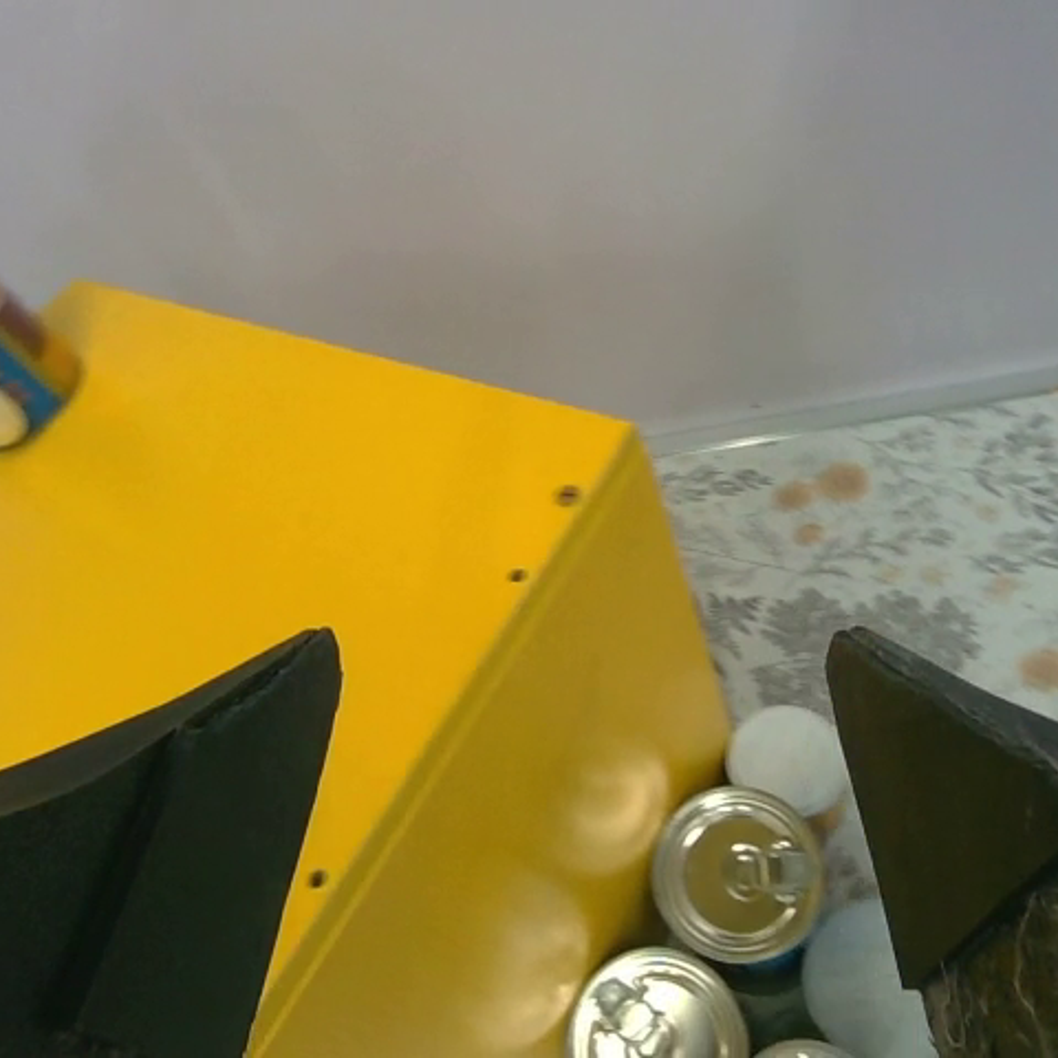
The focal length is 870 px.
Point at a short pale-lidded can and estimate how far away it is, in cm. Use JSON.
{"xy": [653, 1003], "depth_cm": 40.8}
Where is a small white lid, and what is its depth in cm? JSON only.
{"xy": [785, 750], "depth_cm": 49.3}
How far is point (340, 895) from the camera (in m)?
0.229
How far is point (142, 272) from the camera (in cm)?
61.6
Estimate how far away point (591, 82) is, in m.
0.512
